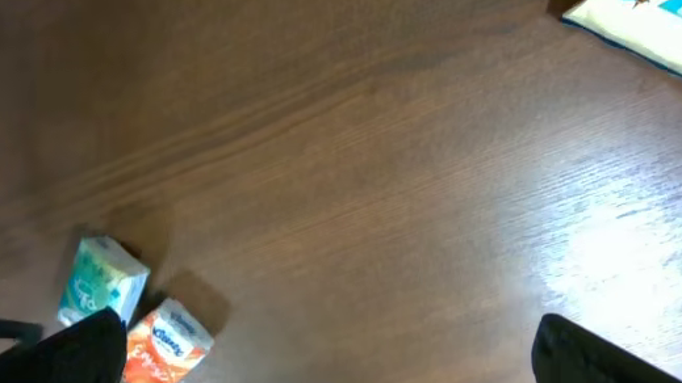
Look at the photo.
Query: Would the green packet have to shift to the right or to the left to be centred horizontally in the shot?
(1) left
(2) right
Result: (2) right
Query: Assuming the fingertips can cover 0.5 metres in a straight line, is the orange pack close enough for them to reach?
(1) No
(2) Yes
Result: (2) Yes
